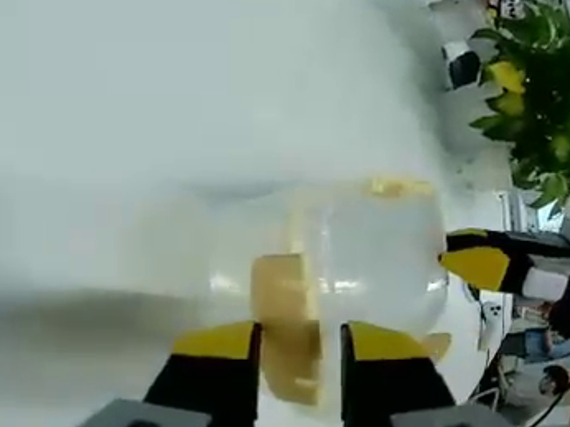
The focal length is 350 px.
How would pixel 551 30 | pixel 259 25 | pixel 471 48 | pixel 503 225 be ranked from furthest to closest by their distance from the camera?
pixel 503 225 → pixel 471 48 → pixel 551 30 → pixel 259 25

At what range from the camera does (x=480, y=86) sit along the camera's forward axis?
1.626 feet

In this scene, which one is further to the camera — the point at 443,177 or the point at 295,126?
the point at 443,177

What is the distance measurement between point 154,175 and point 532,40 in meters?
0.548

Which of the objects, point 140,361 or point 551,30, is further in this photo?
point 551,30

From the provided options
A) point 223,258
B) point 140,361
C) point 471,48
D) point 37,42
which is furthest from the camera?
point 471,48

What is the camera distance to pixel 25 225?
0.361ft

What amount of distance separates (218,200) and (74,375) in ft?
0.388

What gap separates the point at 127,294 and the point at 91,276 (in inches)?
0.75

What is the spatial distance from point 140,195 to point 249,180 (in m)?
0.072

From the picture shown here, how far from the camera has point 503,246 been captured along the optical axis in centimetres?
24.2

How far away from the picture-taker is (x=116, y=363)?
0.439ft

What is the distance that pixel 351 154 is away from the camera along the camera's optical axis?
29.9 cm

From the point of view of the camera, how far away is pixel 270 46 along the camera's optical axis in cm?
23.0

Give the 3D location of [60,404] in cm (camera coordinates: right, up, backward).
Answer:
(-9.6, -8.6, -11.0)

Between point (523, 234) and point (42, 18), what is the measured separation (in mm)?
372

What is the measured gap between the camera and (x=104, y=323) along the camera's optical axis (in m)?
0.133

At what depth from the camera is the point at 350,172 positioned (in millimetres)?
294

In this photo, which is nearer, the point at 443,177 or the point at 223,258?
the point at 223,258

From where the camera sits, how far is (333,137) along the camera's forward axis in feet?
0.919

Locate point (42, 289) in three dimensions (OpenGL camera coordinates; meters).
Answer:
(-0.097, -0.034, -0.113)

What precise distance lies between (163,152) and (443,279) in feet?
0.710

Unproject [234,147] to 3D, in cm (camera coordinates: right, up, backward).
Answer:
(-2.9, 3.8, -19.8)
